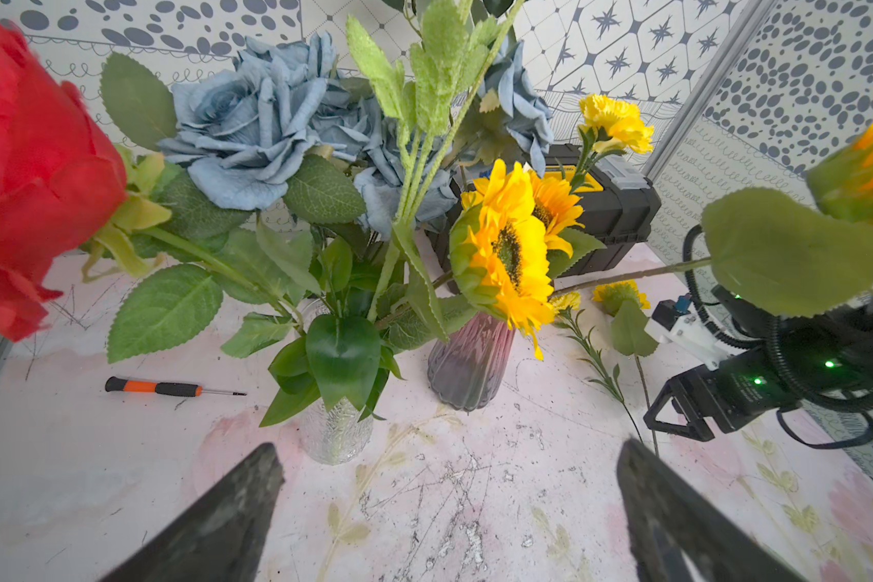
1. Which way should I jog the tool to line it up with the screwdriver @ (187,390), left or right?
left
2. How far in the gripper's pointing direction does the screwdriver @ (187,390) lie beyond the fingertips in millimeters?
236 mm
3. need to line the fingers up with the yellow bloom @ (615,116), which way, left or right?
right
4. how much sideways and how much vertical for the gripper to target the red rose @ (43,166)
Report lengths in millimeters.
114 mm left, then 68 mm up
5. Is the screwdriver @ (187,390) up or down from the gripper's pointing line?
down
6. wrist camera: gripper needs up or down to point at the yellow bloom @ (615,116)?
up
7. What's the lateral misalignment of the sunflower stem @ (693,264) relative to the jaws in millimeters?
153 mm right
